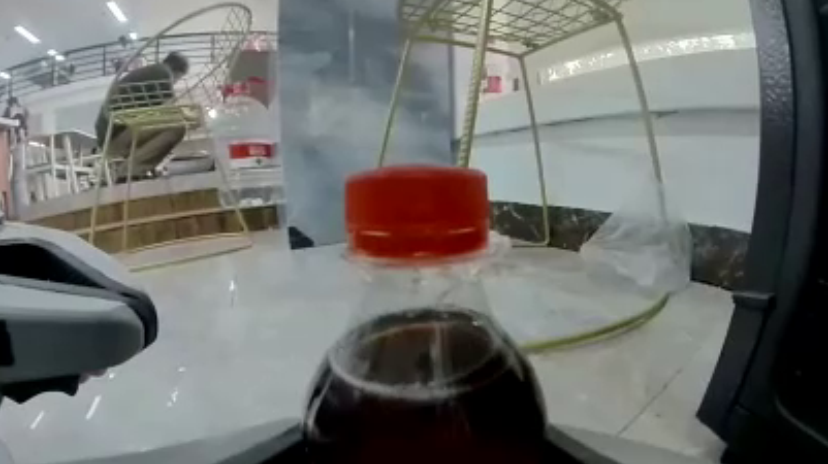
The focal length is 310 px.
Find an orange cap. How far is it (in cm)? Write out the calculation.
Location: (401, 211)
Opposite edges: (345, 212), (488, 212)
Size in pixels = 488 - 345 = 143 px
True size: about 2.6 cm
Distance = focal length * true size / size in pixels = 310 * 2.6 / 143 = 5.6 cm
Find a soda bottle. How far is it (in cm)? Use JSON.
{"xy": [424, 423], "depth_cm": 5.2}
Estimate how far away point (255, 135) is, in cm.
110.7
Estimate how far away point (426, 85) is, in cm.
84.2
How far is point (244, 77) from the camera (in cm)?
105.8
